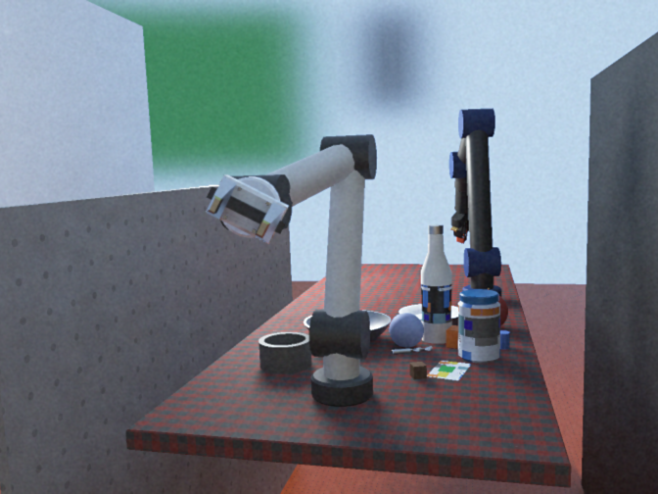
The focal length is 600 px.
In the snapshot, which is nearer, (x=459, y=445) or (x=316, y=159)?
(x=459, y=445)

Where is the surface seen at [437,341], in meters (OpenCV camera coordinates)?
(0.213, 0.185, 1.186)

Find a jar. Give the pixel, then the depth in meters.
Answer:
(479,325), 1.050 meters

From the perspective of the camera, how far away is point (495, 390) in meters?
0.937

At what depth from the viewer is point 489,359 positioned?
3.470 ft

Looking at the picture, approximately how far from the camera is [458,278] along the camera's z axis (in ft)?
5.987

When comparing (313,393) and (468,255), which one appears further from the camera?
(468,255)

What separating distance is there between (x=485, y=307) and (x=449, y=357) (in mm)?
123

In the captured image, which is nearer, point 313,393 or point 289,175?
point 289,175

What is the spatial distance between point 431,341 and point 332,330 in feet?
1.188

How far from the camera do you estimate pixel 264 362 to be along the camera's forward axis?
3.472 feet

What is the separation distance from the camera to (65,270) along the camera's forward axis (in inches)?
39.75

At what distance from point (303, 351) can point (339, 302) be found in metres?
0.188

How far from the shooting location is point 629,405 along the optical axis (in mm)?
1439

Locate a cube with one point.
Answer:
(418, 370)

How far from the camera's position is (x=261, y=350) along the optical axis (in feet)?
3.483

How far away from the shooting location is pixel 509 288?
166.3cm

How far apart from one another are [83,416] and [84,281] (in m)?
0.234

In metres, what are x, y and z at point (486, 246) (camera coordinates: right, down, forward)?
(0.387, -0.001, 1.489)

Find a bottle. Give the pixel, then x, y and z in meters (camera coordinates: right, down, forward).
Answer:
[436,289], at (0.208, 0.083, 1.172)
